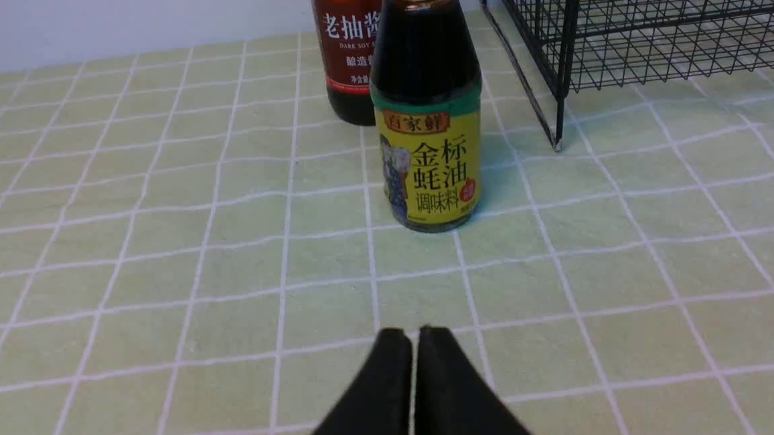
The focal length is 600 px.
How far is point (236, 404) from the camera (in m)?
0.27
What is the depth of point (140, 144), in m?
0.43
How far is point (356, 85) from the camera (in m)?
0.40
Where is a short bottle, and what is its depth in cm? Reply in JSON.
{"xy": [428, 120], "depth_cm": 28.7}
